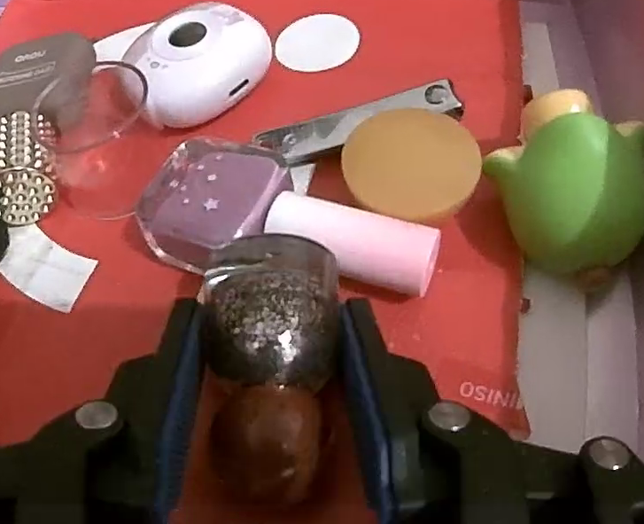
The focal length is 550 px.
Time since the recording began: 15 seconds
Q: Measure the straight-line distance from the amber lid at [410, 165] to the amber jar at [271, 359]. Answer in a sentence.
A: The segment joining the amber lid at [410, 165] and the amber jar at [271, 359] has a length of 2.5 in.
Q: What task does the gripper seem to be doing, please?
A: It seems to be picking up or placing a small glittery bottle among other small items.
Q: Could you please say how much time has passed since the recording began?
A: 15 seconds
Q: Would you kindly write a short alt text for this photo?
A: A black gripper holds a small glittery bottle above a red surface scattered with small items.
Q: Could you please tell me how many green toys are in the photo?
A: One green toy
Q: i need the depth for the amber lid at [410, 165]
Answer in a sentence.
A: Measured from the camera, the amber lid at [410, 165] is 5.4 in away.
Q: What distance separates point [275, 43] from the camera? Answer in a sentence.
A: Seen from the camera, point [275, 43] lies at a depth of 7.6 in.
